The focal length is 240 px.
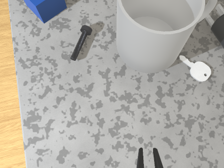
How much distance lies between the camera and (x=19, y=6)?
1.159 feet

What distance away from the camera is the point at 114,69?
0.323 meters

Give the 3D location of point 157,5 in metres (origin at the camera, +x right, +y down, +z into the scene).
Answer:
(0.061, -0.104, 0.315)

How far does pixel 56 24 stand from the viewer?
344mm

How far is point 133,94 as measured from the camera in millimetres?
312

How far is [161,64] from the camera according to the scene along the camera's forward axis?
29.4 centimetres

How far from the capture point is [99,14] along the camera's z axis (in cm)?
34.9

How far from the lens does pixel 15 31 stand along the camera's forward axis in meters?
0.341

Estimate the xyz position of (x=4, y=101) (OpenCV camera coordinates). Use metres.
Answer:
(-0.409, 0.065, 0.998)

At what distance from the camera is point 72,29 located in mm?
342

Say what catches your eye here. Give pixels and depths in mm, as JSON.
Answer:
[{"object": "mug", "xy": [159, 10], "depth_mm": 324}, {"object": "bolt", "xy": [81, 41], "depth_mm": 325}]
